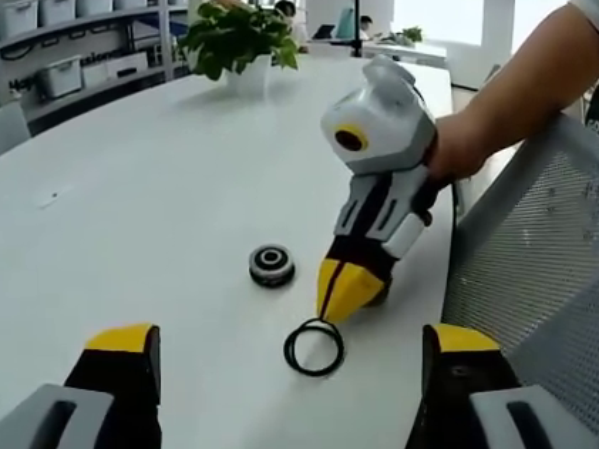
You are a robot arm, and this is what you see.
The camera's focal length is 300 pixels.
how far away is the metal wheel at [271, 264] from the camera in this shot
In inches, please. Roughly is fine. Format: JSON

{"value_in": 11}

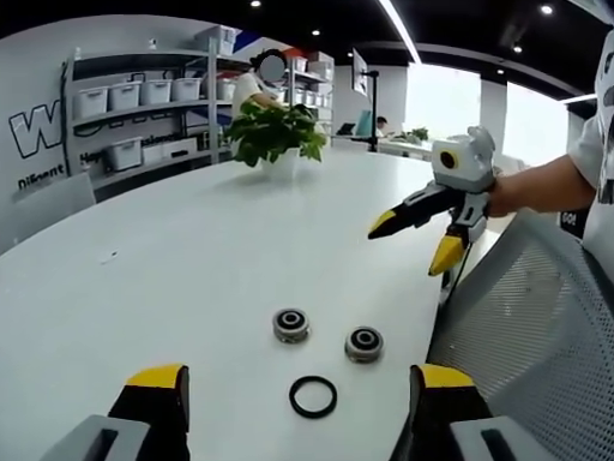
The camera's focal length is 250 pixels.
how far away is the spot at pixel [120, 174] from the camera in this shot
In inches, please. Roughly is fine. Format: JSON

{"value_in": 68}

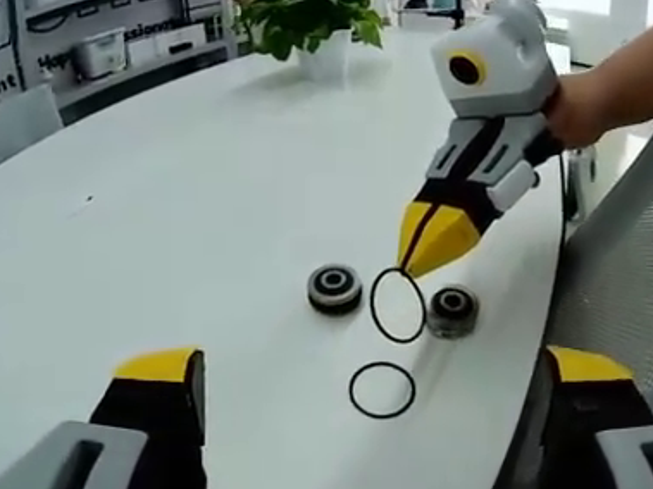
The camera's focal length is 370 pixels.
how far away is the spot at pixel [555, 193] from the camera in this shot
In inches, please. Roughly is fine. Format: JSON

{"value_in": 15}

